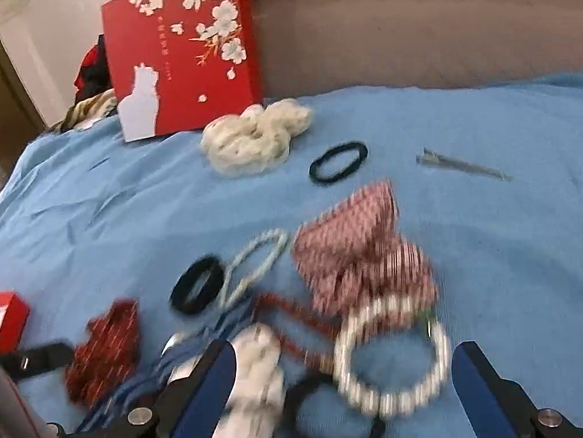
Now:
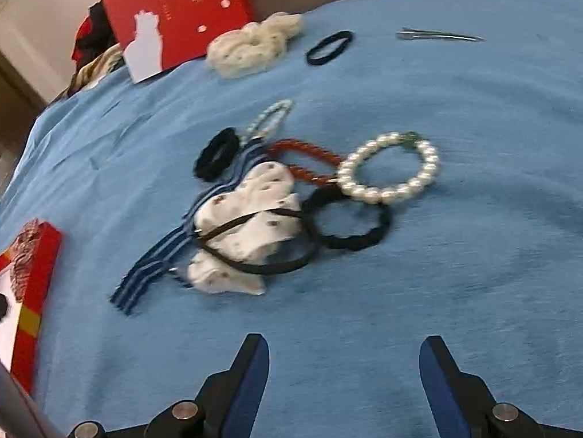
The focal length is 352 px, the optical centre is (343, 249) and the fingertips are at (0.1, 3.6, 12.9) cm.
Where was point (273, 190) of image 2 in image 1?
[256, 374]
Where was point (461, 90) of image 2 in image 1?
[482, 254]
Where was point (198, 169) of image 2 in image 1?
[174, 299]
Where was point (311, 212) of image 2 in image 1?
[297, 403]
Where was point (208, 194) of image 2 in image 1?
[185, 346]
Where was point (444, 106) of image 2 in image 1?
[462, 276]
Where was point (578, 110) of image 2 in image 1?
out of view
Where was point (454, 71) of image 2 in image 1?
[476, 223]
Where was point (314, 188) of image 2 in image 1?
[303, 370]
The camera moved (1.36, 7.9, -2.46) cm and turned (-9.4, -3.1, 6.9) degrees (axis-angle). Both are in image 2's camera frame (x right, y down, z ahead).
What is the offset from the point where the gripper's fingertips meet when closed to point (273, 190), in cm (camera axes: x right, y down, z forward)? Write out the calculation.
Match in image 1: (256, 374)
Lens distortion: small
Corrected for the turn = (256, 374) rotated by (9.4, 3.1, -6.9) degrees = (291, 319)
Disparity in y = 319 - 190 = 129 px
Pixels from centre = 319 - 249 = 70 px
Depth = (focal length * move down - pixels from centre * move ahead) / disparity = (352 * 7.9 - 70 * (-2.46)) / 129 = (2780.8 - (-172.2)) / 129 = 2953 / 129 = 22.9 cm
Right of the camera ~ -4.7 cm
Down from the camera ~ -3.9 cm
From the fingertips = (right, down, depth) - fingertips = (-4.7, -3.9, 22.9) - (0.1, 3.6, 12.9) = (-4.8, -7.5, 10.0) cm
Between the fingers? no
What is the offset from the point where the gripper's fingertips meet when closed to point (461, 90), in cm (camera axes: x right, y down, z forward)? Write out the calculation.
Match in image 1: (482, 254)
Lens distortion: too large to triangulate
Depth by eye ~ 24.4 cm
Right of the camera ~ 9.2 cm
Down from the camera ~ -12.4 cm
From the fingertips = (right, down, depth) - fingertips = (9.2, -12.4, 24.4) - (0.1, 3.6, 12.9) = (9.1, -16.0, 11.5) cm
Between the fingers? no
